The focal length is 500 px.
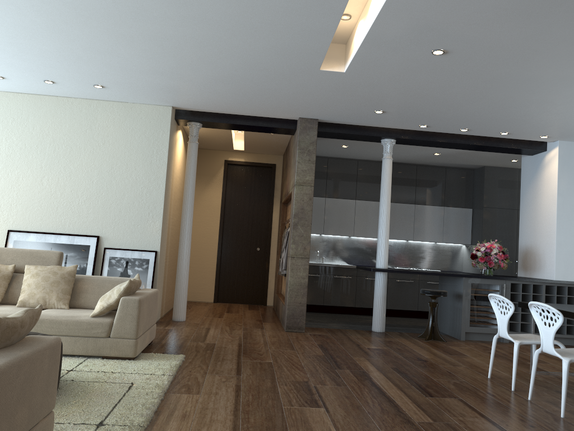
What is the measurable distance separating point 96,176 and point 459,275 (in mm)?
5250

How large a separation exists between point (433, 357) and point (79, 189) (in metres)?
5.00

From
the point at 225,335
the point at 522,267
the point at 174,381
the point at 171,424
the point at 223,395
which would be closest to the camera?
the point at 171,424

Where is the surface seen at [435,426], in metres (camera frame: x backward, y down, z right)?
(-3.35, 1.42, 1.00)

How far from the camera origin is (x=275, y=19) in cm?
410

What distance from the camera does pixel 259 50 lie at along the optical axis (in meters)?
4.76

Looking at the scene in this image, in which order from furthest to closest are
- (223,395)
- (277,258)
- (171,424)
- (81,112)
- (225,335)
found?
(277,258)
(81,112)
(225,335)
(223,395)
(171,424)

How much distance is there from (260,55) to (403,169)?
18.6 ft

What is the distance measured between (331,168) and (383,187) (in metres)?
2.37

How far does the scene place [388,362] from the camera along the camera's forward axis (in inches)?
207

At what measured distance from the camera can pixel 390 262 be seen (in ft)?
33.2

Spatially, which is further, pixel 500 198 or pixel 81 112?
pixel 500 198

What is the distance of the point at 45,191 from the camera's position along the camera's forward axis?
21.9ft

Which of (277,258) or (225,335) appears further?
(277,258)

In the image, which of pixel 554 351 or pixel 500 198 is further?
pixel 500 198

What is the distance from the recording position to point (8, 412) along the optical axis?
2.03 metres

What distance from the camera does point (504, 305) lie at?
183 inches

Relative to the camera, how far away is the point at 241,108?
679 centimetres

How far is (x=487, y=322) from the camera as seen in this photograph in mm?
7141

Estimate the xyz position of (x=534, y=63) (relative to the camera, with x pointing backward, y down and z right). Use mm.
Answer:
(-4635, -1414, 2307)

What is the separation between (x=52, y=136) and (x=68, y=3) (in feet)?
10.1

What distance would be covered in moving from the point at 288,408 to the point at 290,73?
3.40 meters

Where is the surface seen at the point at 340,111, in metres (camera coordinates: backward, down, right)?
(-6.61, -1.38, 0.71)
